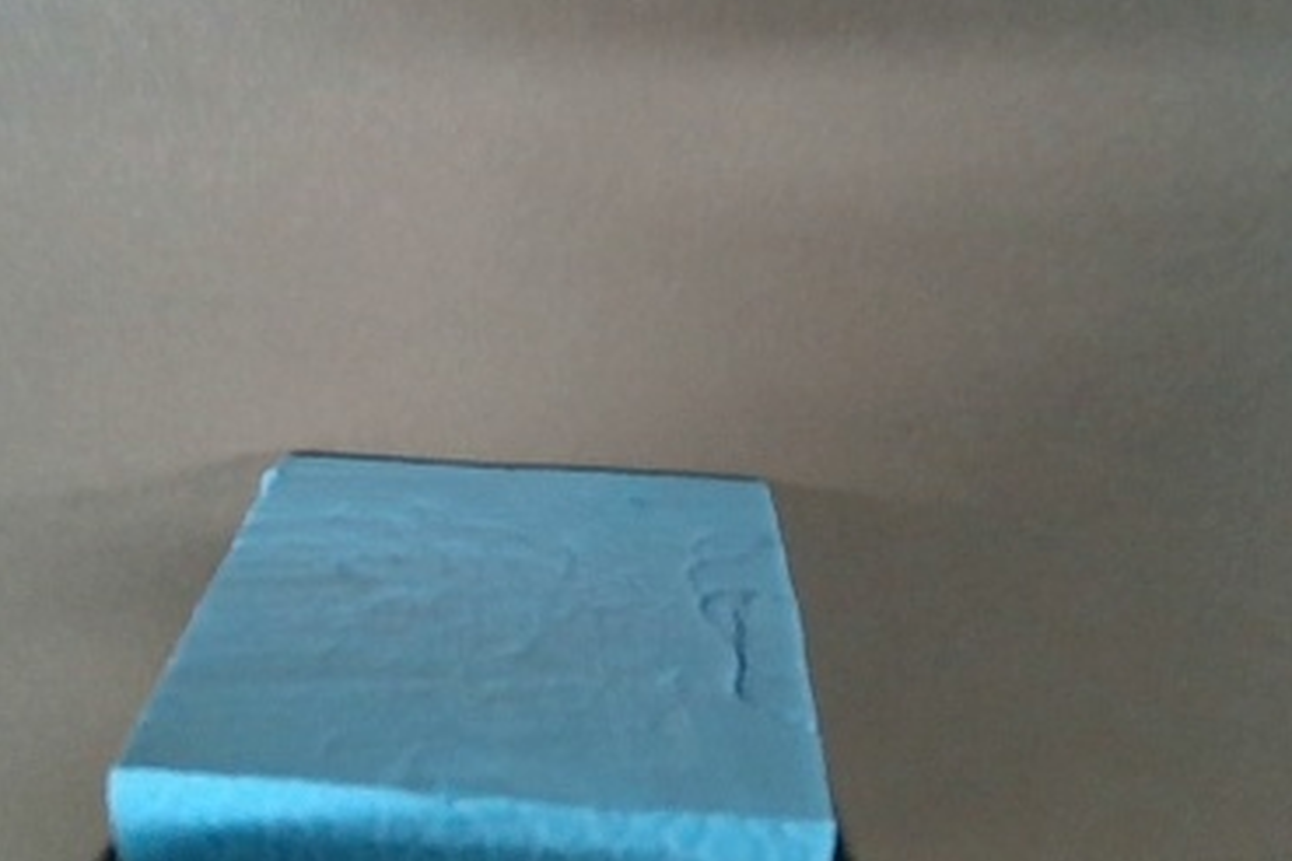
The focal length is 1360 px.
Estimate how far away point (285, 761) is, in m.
0.114
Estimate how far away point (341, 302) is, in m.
0.156
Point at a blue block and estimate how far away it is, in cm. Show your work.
Location: (474, 820)
Endpoints: (113, 812), (831, 812)
Apparent span = 831 - 113 = 718 px
True span ~ 6.0 cm
Depth = focal length * true span / apparent span = 1360 * 6.0 / 718 = 11.4 cm
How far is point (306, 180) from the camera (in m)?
0.151
